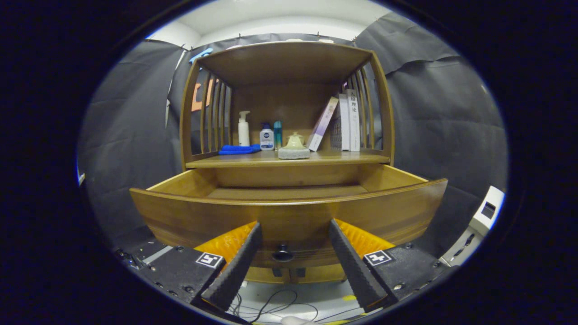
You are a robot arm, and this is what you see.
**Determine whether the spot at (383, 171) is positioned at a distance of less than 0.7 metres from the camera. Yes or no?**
Yes.

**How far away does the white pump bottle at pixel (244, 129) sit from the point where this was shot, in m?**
0.571 metres.

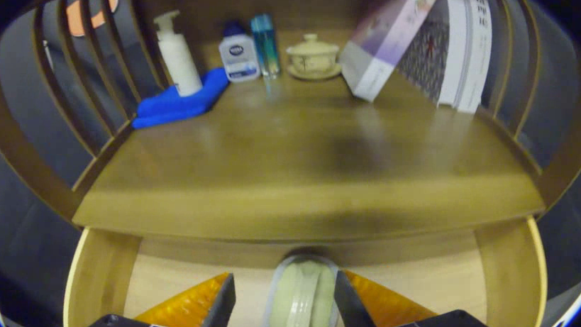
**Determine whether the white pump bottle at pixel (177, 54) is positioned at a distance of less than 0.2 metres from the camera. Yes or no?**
No.

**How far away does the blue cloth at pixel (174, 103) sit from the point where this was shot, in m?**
0.300 metres.

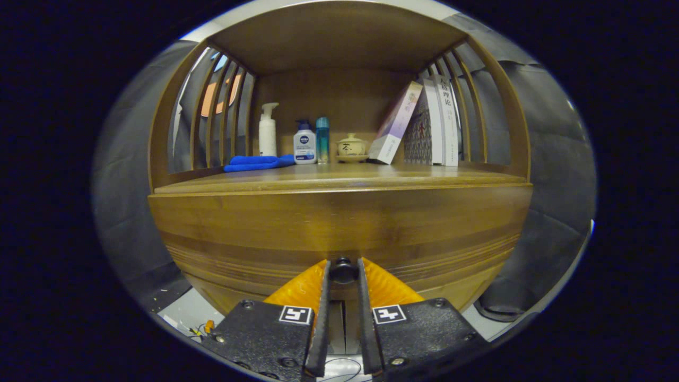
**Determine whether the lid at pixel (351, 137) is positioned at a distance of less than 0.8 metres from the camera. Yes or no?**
Yes.

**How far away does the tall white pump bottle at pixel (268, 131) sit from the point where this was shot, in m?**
0.379 metres.

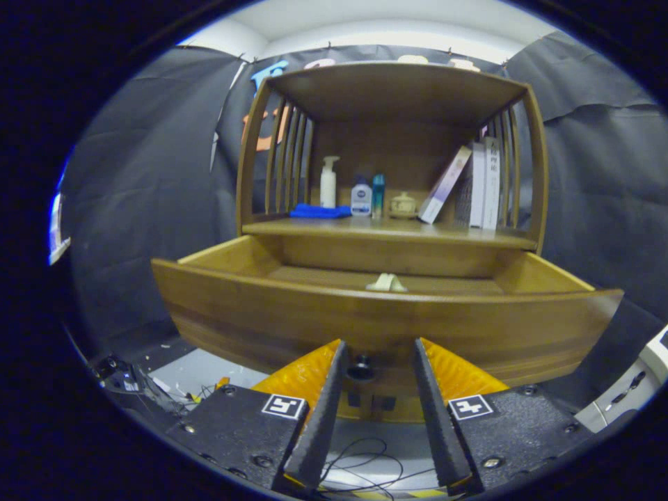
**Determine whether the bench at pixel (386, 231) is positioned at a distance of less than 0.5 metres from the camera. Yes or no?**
Yes.

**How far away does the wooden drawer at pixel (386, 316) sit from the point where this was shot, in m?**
0.132 metres.

